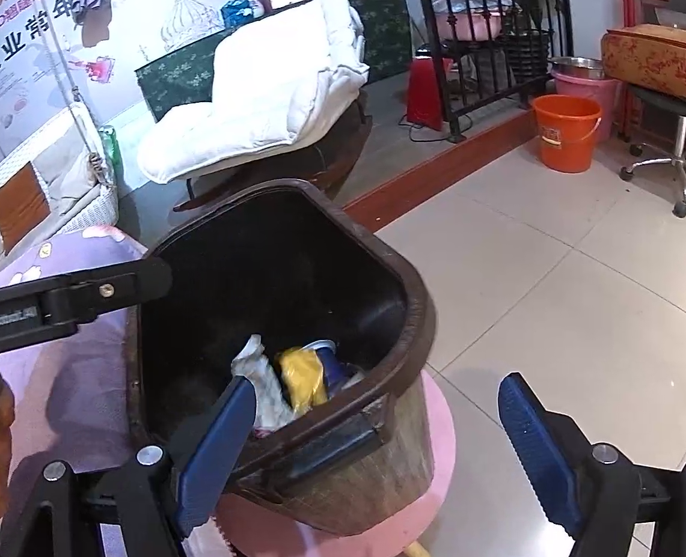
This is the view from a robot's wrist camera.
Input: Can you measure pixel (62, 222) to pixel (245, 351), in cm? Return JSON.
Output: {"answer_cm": 126.6}
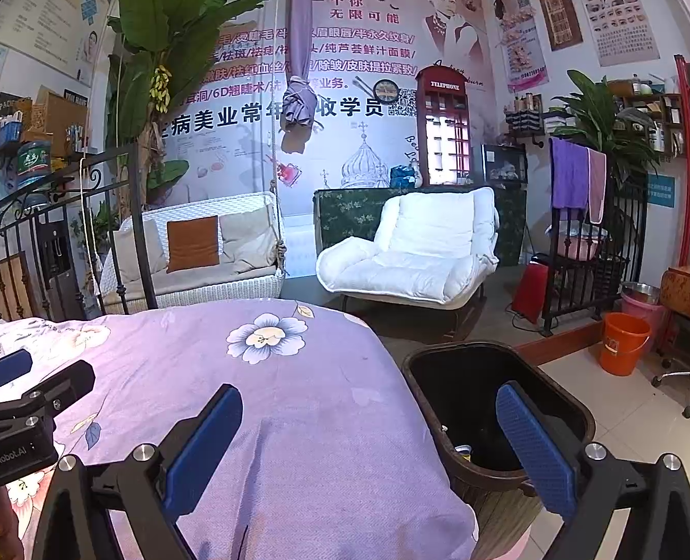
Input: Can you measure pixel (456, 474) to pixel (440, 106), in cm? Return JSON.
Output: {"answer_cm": 310.6}
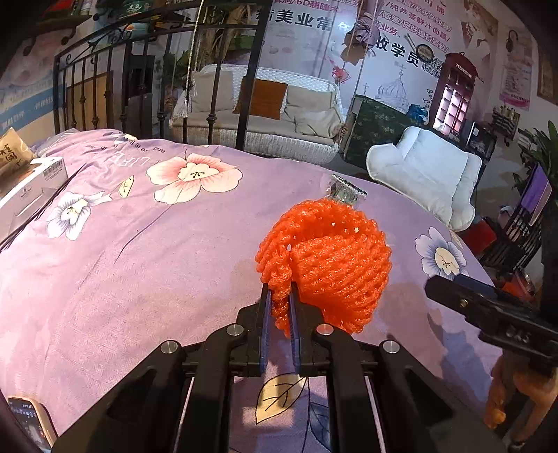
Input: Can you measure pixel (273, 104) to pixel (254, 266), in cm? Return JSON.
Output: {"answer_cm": 161.6}
